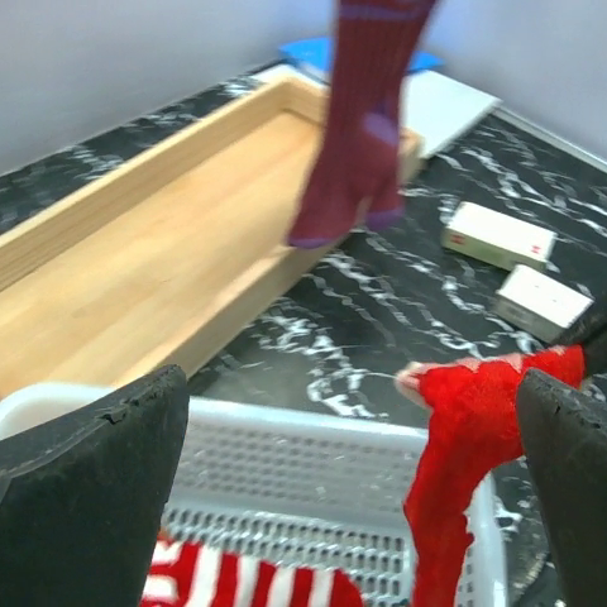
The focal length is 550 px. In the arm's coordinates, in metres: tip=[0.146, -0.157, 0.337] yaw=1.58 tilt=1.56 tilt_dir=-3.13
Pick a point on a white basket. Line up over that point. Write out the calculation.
White basket: at (292, 479)
Going straight down, the gripper lands: below the image
Gap right in the image ≈ -0.025 m
Gap up in the image ≈ 0.080 m
Image right, in the arm's axes = (cos(yaw), sin(yaw)) = (cos(1.58), sin(1.58)) = (-0.009, 1.000)
Image up, in the arm's axes = (-sin(yaw), cos(yaw)) = (-1.000, -0.009)
Move = gap right × image right + gap up × image up = -0.025 × (-0.009, 1.000) + 0.080 × (-1.000, -0.009) = (-0.080, -0.026) m
Goal = tip + move = (0.146, -0.157) + (-0.080, -0.026) = (0.066, -0.183) m
Distance to move = √((-0.080)² + (-0.026)²) = 0.084 m
Lined up before moving (within 0.02 m)? 0.084 ≥ 0.02, so no
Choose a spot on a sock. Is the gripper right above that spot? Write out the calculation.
Sock: at (378, 24)
Going straight down, the gripper lands: below the image
Gap right in the image ≈ 0.019 m
Gap up in the image ≈ 0.309 m
Image right, in the arm's axes = (cos(yaw), sin(yaw)) = (cos(1.58), sin(1.58)) = (-0.009, 1.000)
Image up, in the arm's axes = (-sin(yaw), cos(yaw)) = (-1.000, -0.009)
Move = gap right × image right + gap up × image up = 0.019 × (-0.009, 1.000) + 0.309 × (-1.000, -0.009) = (-0.309, 0.016) m
Goal = tip + move = (0.146, -0.157) + (-0.309, 0.016) = (-0.163, -0.141) m
Distance to move = √((-0.309)² + 0.016²) = 0.309 m
Lined up (within 0.02 m)? 0.309 ≥ 0.02, so no
